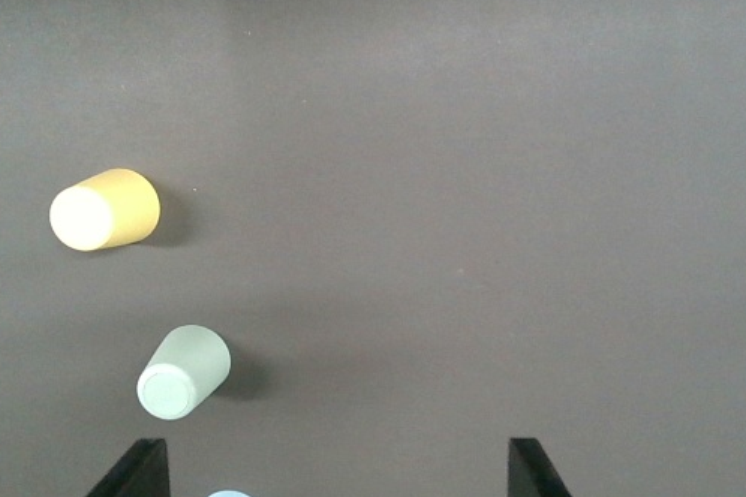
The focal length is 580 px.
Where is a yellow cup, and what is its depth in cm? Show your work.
Location: (113, 208)
Opposite edges: (50, 223), (158, 197)
Size in the image = sqrt((158 - 50)^2 + (223 - 197)^2) = 111 px
Real size ≈ 10.2 cm
Depth = focal length * real size / size in the image = 580 * 10.2 / 111 = 53.3 cm
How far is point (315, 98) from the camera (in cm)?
55.2
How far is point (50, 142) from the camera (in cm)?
57.0
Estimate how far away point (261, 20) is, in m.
0.54
